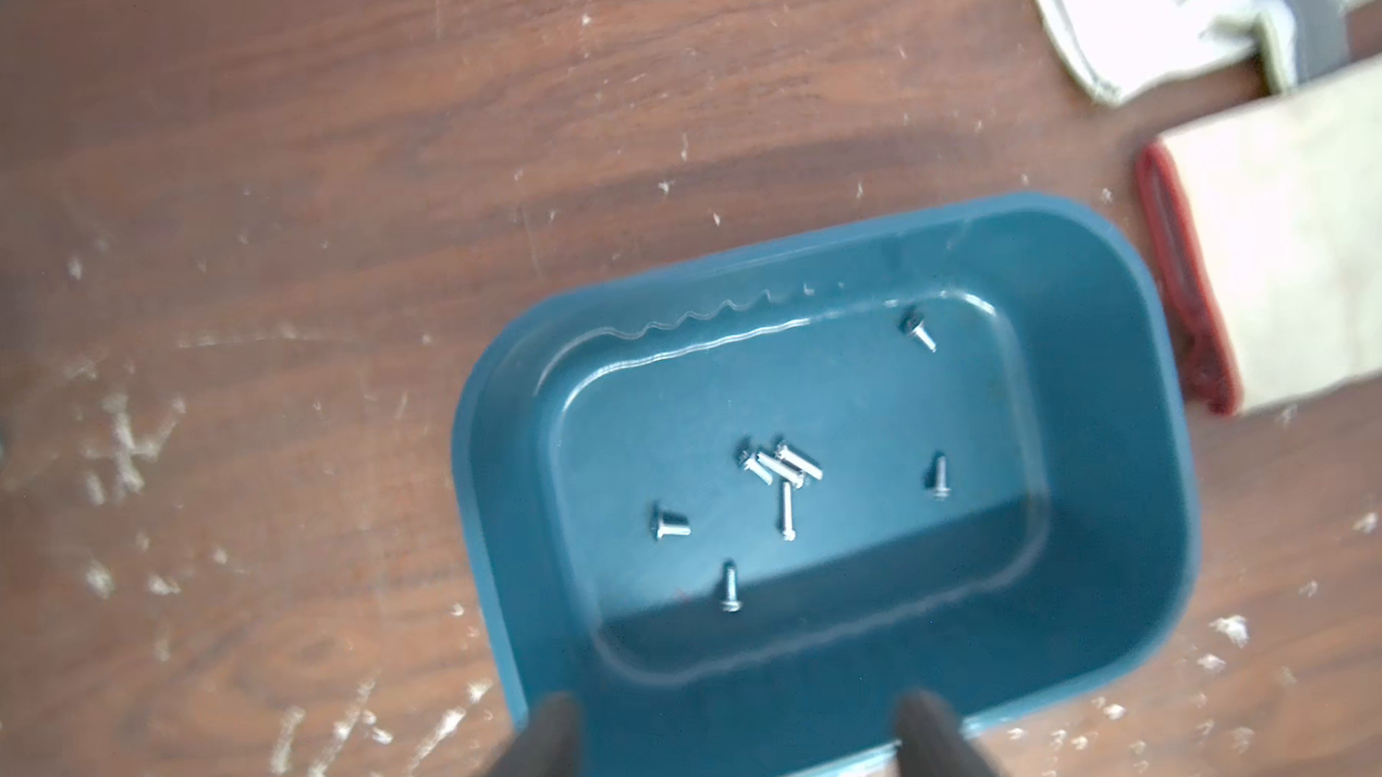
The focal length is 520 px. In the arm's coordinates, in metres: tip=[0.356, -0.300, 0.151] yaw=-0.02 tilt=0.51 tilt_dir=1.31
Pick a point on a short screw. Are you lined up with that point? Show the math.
Short screw: at (731, 572)
Going straight down, the gripper lands at: (690, 556)
Error right in the image ≈ 0.017 m
Error up in the image ≈ -0.006 m
Image right, in the arm's axes = (cos(yaw), sin(yaw)) = (cos(-0.02), sin(-0.02)) = (1.000, -0.020)
Image up, in the arm's axes = (-sin(yaw), cos(yaw)) = (0.020, 1.000)
Move = error right × image right + error up × image up = 0.017 × (1.000, -0.020) + (-0.006) × (0.020, 1.000) = (0.017, -0.006) m
Target = tip + move = (0.356, -0.300) + (0.017, -0.006) = (0.373, -0.306) m
Distance to move = √(0.017² + (-0.006)²) = 0.018 m
Lined up (within 0.02 m)? 0.018 < 0.02, so yes
